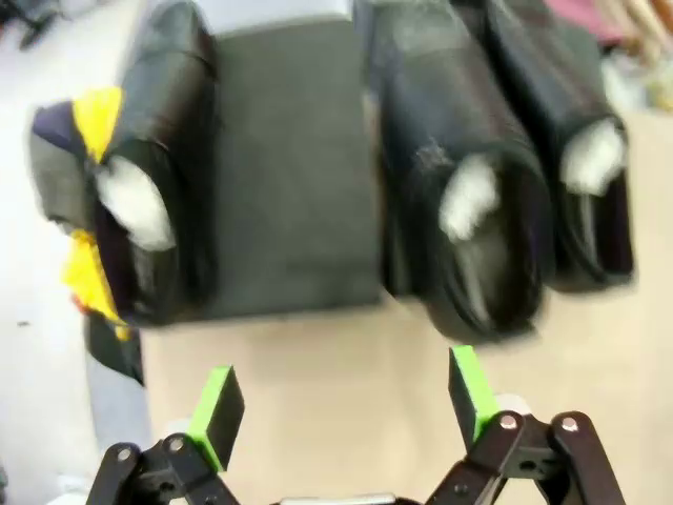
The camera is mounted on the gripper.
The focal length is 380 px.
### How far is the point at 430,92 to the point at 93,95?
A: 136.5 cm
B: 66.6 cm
B: 66.6 cm

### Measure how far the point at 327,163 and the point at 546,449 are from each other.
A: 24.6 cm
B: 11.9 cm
A: 24.6 cm

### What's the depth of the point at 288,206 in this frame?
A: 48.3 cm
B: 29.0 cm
B: 29.0 cm

